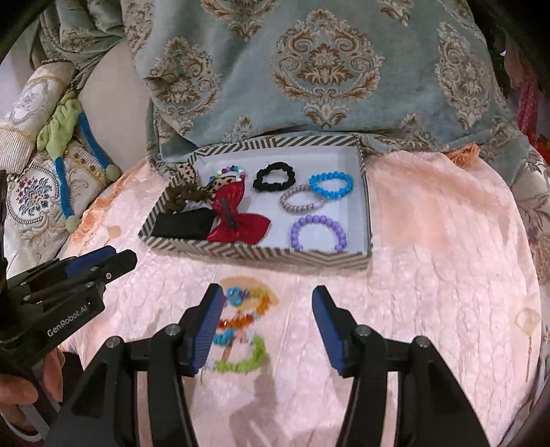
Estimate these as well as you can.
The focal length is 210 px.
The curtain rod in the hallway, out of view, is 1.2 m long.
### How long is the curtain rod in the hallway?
1.2 m

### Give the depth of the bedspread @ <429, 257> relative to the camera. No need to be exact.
Close to 19 centimeters.

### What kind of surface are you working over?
A bed with a pale pink patterned cover.

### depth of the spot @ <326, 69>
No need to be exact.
Estimated at 28 centimeters.

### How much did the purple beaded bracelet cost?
I can't tell its price from the photo.

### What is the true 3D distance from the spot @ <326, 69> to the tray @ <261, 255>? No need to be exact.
Best guess: 35 centimeters.

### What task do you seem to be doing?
Sorting bracelets and hair accessories into a tray.

